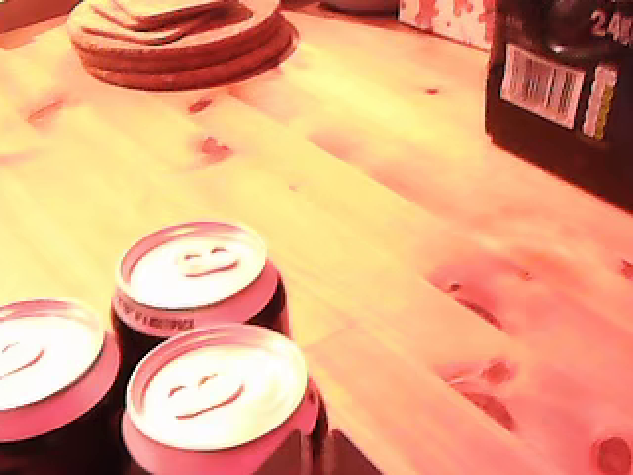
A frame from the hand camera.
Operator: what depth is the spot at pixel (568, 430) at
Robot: About 0.393 m
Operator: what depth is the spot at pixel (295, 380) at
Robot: About 0.265 m
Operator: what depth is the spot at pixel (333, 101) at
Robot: About 0.681 m
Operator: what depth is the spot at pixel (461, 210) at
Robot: About 0.543 m
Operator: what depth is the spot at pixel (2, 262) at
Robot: About 0.532 m
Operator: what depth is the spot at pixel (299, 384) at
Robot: About 0.264 m
